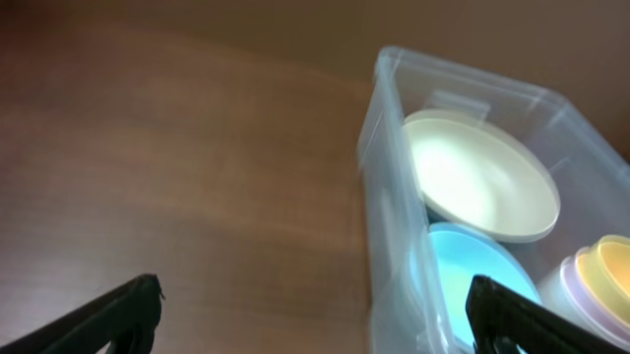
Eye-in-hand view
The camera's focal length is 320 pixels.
Should the hand be moved left or right to match up with the container at pixel (420, 82)? right
Give me the fingertip distance to the blue bowl at pixel (471, 255). Report lengths in mm. Just the number. 267
Are my fingertips within 200 mm of the yellow cup at pixel (604, 269)? no
how far do the fingers have to go forward to get to the container at pixel (420, 82)
Report lengths in mm. Just the number. 372
